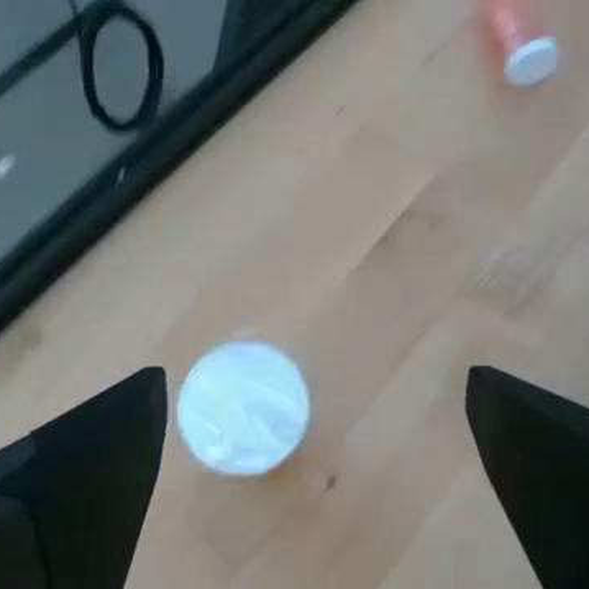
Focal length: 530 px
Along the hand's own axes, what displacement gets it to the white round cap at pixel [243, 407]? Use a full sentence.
It's 2.0 cm to the left, 3.9 cm down and 5.8 cm forward.
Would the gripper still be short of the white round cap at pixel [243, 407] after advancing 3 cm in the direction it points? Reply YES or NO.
YES
